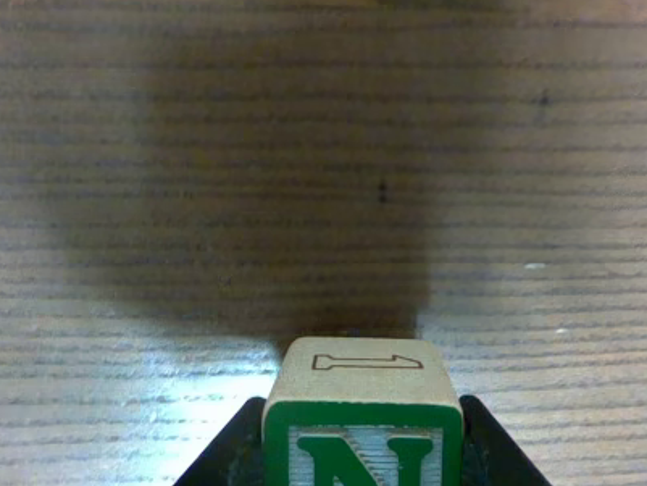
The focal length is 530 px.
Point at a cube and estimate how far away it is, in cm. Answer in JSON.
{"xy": [363, 410], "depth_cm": 7.5}
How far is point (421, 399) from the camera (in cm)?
7.7
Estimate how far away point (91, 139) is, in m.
0.10
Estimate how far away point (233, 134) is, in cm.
10.3
